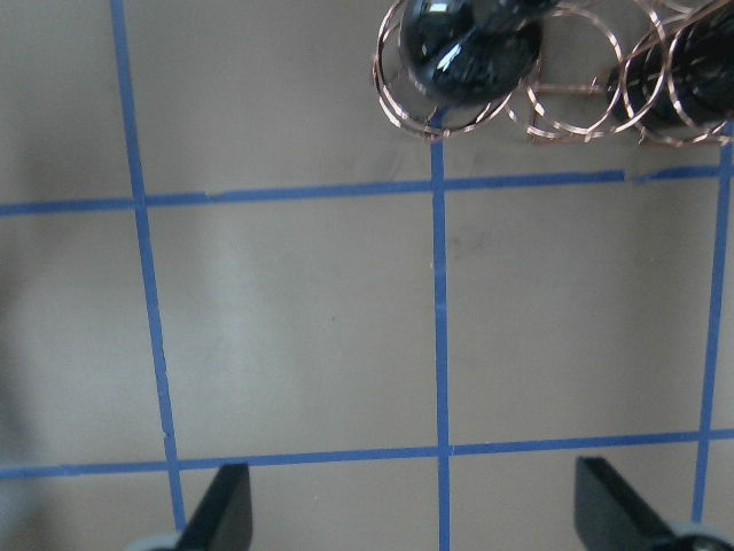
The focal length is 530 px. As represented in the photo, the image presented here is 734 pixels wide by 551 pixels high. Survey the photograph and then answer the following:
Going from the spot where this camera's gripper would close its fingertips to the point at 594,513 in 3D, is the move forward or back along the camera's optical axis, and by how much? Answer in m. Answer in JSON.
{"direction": "back", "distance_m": 0.027}

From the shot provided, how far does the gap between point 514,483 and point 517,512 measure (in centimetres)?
3.0

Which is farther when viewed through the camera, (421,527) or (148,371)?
(421,527)

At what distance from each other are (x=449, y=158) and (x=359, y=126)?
76mm

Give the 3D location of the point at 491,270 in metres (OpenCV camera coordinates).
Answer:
(0.099, -0.001, 0.444)

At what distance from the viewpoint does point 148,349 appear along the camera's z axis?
45.5 cm

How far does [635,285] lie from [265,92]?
0.34m

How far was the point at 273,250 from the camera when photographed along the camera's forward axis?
1.442 feet

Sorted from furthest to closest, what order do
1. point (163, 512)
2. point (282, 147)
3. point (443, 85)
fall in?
point (163, 512)
point (282, 147)
point (443, 85)

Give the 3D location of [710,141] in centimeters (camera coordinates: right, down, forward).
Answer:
(27.1, -10.5, 42.5)

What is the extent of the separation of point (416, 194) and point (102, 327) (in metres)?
0.29

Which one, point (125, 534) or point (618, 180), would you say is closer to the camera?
point (618, 180)

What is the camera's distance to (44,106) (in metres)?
0.41

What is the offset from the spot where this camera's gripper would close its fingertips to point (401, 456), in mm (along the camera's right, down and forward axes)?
(14, 106, 318)

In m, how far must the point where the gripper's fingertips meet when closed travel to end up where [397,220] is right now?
0.29

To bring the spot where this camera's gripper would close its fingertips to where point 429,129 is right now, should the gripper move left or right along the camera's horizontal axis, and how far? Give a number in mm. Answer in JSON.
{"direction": "right", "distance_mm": 32}

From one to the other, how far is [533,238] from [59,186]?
0.39 m

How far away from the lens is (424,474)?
0.48 metres

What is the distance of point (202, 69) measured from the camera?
0.41 metres

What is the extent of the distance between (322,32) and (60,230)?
26.6 centimetres

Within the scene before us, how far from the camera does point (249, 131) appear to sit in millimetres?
421

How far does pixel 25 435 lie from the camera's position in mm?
470

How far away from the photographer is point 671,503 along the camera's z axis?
1.609ft

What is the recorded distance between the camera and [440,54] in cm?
25.5

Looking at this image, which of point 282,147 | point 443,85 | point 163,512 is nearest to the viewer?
point 443,85

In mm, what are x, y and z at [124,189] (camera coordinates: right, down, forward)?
(-202, -66, 428)
